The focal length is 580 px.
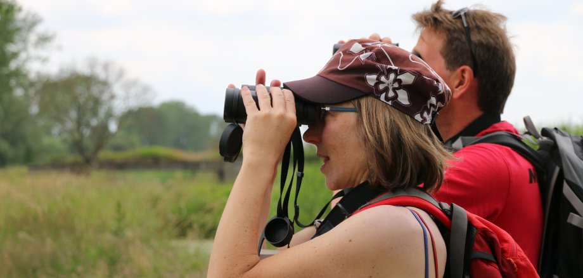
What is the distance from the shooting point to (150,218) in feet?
28.2

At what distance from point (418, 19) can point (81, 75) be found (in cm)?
2547

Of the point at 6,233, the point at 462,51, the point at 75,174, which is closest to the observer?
the point at 462,51

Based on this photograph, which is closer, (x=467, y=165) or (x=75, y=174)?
(x=467, y=165)

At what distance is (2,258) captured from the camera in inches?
267

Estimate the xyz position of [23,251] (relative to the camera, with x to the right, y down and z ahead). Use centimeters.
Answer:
(-319, 133, 688)

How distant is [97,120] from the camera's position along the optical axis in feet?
86.6

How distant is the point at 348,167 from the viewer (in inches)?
67.0

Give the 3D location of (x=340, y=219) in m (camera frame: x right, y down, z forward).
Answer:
(0.14, 0.24, 1.70)

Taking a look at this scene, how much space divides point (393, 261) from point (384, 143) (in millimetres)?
324

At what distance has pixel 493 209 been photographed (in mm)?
2166

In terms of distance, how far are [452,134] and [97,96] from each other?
83.8 ft

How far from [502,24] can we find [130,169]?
19.1 metres

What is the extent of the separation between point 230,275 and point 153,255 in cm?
545

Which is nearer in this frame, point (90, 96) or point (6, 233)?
point (6, 233)

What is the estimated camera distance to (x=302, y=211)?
7.88 metres

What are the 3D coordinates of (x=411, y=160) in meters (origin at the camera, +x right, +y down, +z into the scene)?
(0.33, 0.06, 1.61)

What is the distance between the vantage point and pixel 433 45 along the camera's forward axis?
8.80 ft

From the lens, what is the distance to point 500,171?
2.19 m

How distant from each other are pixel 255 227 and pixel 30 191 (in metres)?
9.00

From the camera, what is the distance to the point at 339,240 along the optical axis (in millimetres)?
1473

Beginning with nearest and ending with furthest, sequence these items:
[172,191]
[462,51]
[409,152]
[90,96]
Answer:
1. [409,152]
2. [462,51]
3. [172,191]
4. [90,96]
